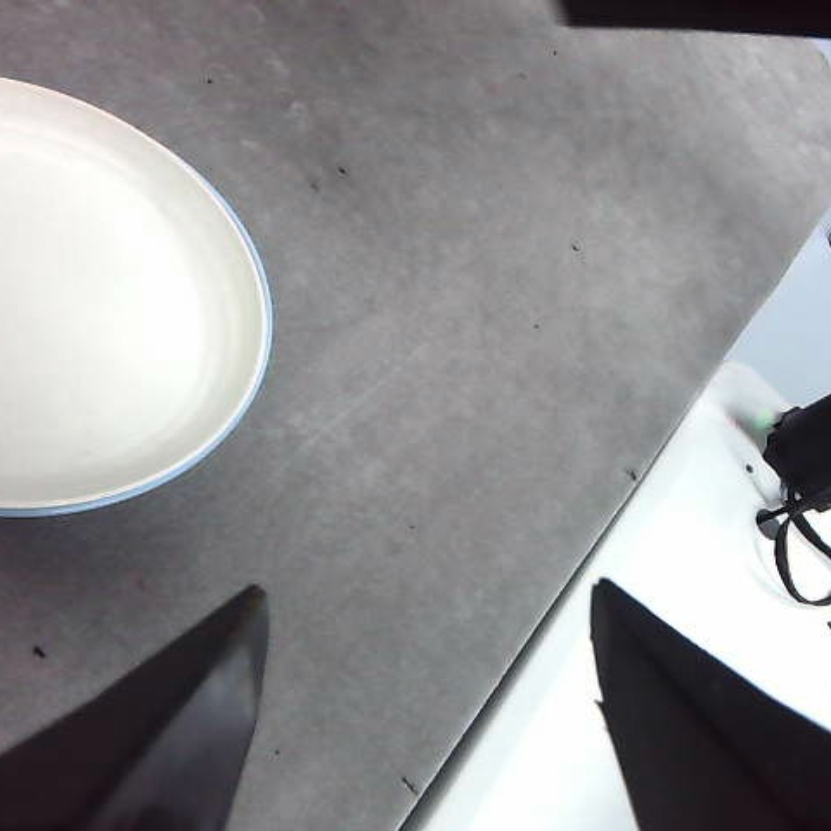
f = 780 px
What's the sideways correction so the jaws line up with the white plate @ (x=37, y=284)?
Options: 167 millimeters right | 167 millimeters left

167 millimeters left

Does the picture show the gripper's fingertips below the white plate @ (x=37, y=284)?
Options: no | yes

yes

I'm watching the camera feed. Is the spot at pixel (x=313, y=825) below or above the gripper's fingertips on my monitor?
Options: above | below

below

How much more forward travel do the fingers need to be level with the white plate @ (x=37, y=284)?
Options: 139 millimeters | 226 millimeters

226 millimeters

